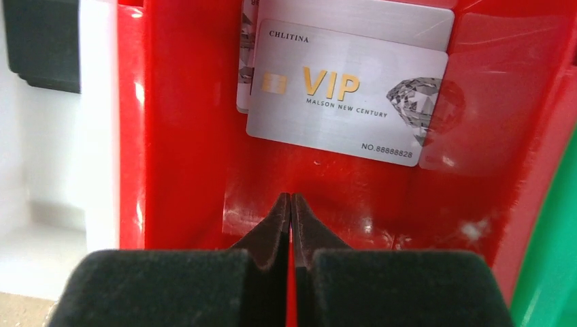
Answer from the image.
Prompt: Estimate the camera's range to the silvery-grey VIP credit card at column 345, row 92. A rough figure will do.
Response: 14cm

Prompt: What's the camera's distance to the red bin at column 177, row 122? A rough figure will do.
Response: 10cm

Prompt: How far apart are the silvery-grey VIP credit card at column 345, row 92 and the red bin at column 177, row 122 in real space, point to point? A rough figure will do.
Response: 8cm

